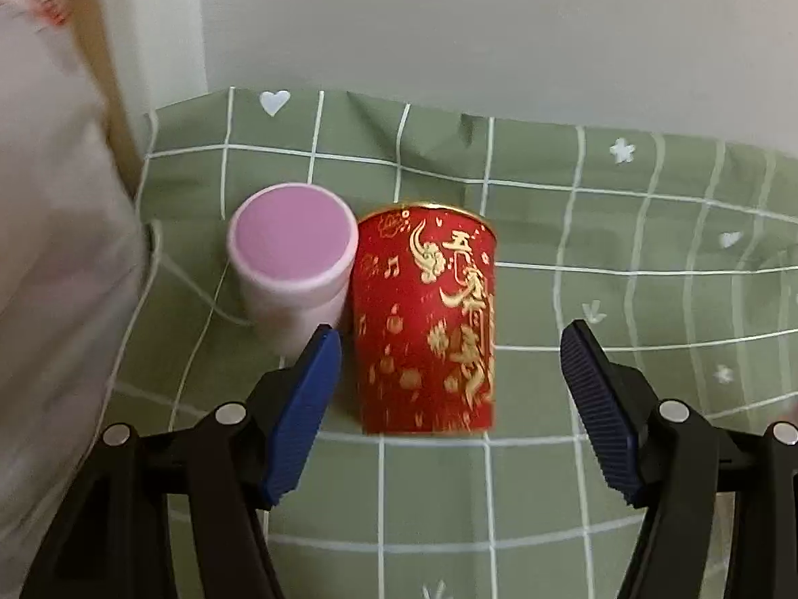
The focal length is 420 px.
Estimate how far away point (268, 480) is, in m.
0.060
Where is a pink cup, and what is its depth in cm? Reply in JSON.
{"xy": [292, 259], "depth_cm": 14.0}
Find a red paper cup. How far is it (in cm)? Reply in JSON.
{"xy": [428, 319], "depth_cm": 14.4}
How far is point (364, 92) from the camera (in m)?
0.204
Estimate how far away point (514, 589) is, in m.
0.130
